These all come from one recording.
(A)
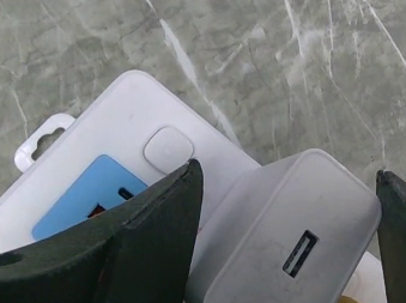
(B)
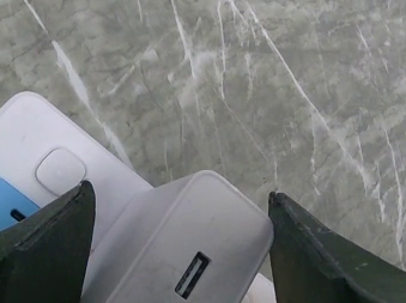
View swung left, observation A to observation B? no
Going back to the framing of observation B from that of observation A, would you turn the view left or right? right
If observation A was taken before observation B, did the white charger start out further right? yes
